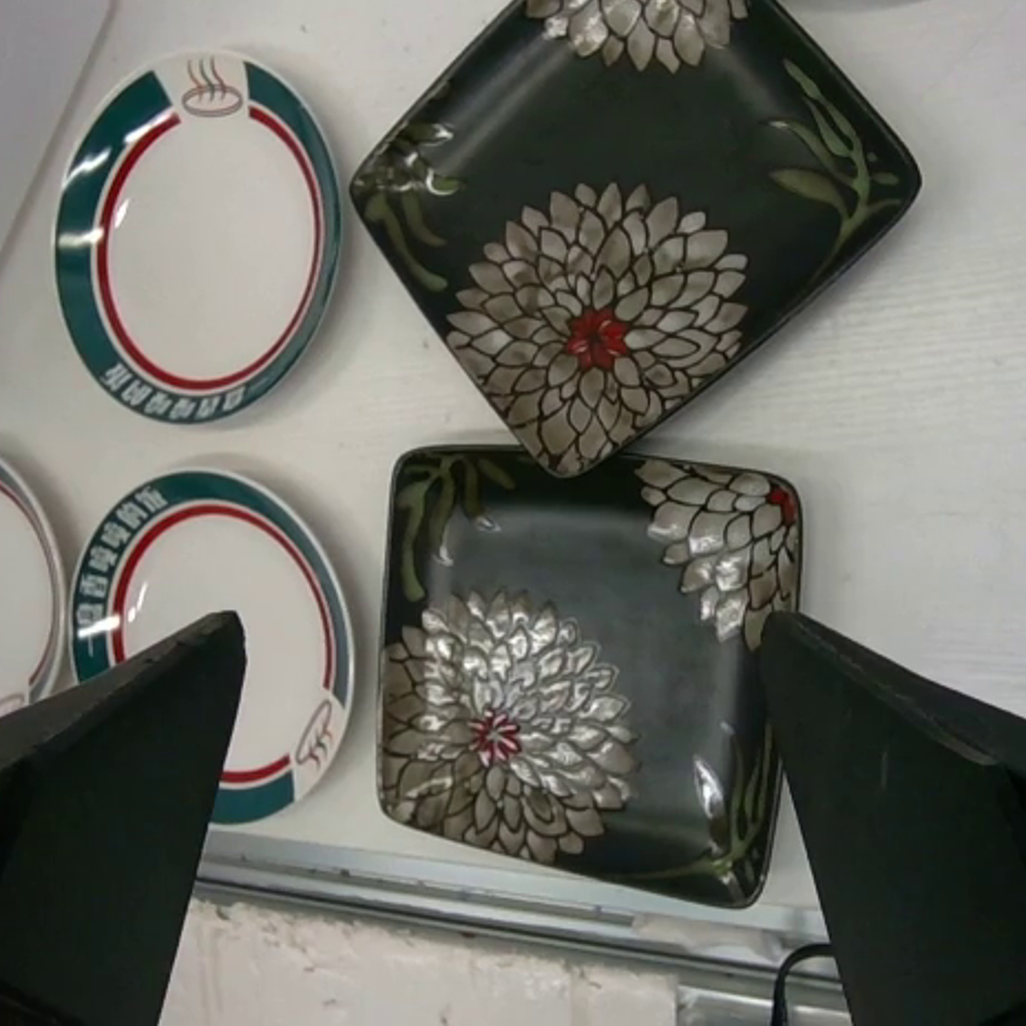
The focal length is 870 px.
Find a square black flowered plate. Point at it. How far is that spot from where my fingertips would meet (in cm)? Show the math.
Where the fingertips would meet: at (496, 637), depth ≈ 14.9 cm
Square black flowered plate: at (642, 169), depth ≈ 38.1 cm
Ahead = object depth - fingertip depth = 38.1 - 14.9 = 23.2 cm
Right of the fingertips ≈ 6.1 cm
Down from the fingertips ≈ -16.9 cm
Straight-line distance = √(ahead² + right² + down²) = √(23.2² + 6.1² + (-16.9)²) = 29.3 cm
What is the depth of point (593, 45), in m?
0.38
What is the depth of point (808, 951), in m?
0.37
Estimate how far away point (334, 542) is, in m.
0.46
